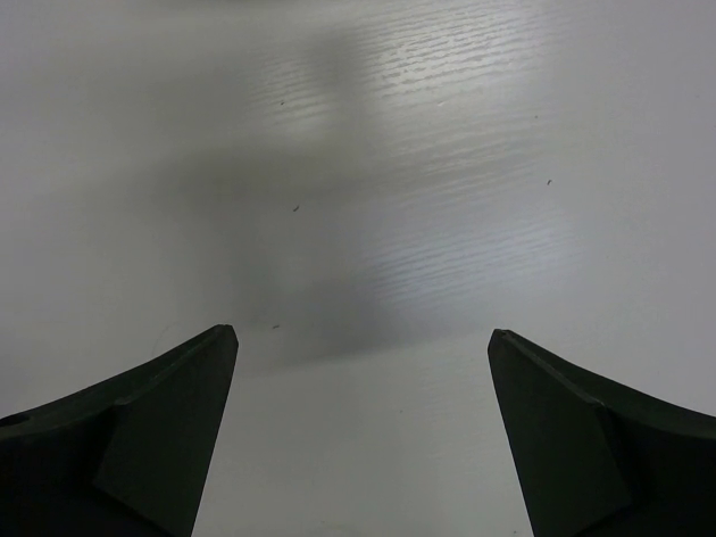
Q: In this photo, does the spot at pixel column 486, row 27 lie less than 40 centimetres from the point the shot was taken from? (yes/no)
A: Yes.
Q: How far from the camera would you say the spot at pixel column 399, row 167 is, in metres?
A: 0.21 metres.
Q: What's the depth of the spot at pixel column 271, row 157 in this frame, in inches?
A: 8 inches.
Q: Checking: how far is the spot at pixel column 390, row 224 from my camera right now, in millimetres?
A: 224 millimetres.
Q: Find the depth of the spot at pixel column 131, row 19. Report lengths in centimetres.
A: 18 centimetres.
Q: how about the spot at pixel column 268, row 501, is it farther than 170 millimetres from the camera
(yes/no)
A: Yes.
